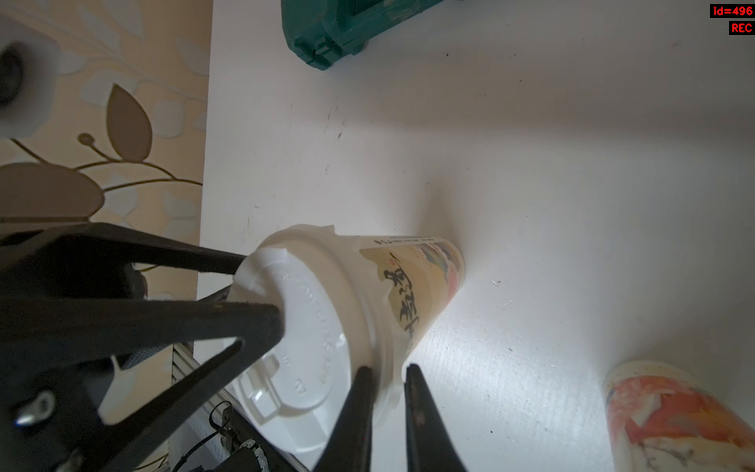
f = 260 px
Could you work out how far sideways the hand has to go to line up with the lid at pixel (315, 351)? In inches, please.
1.1 inches to the left.
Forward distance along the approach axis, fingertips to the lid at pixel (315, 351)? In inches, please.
0.6 inches.
